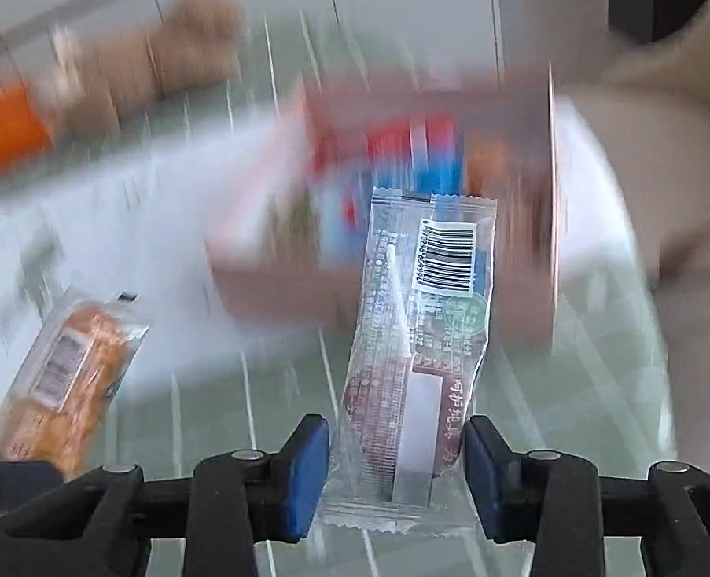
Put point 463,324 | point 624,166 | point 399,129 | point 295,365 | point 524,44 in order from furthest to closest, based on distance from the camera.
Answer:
point 524,44
point 624,166
point 399,129
point 295,365
point 463,324

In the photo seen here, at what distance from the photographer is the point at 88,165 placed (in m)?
0.58

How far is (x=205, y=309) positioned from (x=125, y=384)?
0.08 metres

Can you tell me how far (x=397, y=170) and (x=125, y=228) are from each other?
26.2cm

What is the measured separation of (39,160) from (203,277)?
372 millimetres

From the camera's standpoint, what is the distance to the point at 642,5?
187.7cm

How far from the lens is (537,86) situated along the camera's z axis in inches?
16.10

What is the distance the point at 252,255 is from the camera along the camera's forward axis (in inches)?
13.32

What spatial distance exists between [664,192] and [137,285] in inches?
31.88

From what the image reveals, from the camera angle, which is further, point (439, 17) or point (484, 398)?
point (439, 17)

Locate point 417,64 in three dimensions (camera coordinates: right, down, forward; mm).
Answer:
(63, -231, 574)

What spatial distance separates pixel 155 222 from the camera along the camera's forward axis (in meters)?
0.48

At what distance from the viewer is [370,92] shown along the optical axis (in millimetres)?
455

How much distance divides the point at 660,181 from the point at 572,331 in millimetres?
698

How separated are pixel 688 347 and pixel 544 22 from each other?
172.1 centimetres

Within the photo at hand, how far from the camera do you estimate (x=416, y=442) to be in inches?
5.25

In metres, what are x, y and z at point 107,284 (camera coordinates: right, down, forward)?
(-0.200, -0.003, 0.444)

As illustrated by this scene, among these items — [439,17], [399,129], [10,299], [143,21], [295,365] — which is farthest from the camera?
[439,17]

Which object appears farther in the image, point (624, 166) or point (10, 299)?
point (624, 166)

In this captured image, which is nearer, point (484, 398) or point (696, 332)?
point (484, 398)

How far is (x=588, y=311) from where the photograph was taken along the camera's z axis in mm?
334

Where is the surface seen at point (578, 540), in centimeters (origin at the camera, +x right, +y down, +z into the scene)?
(2.8, 3.2, 6.7)

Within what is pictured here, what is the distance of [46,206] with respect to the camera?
1.810 feet
